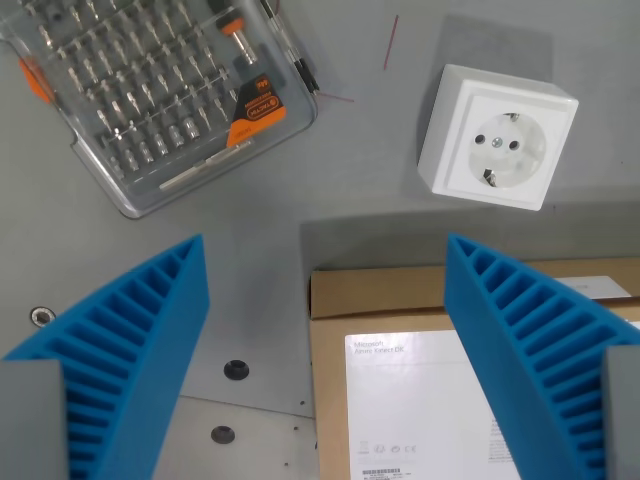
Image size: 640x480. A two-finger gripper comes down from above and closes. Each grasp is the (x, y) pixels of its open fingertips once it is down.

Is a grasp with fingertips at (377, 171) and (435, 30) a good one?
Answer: No

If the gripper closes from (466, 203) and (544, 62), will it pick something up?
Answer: Yes

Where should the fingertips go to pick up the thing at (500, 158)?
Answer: [[467, 201], [517, 61]]

